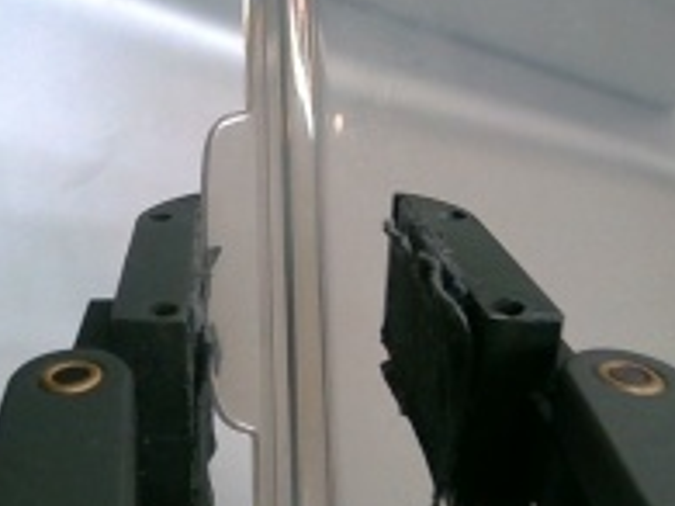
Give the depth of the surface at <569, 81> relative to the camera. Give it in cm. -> 24.7 centimetres
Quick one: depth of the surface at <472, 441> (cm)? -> 8.3 centimetres
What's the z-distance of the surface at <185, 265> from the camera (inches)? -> 3.4 inches
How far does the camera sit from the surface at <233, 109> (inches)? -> 7.4 inches
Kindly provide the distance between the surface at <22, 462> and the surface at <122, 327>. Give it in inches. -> 0.8 inches
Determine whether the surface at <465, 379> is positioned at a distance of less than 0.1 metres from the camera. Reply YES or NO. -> YES
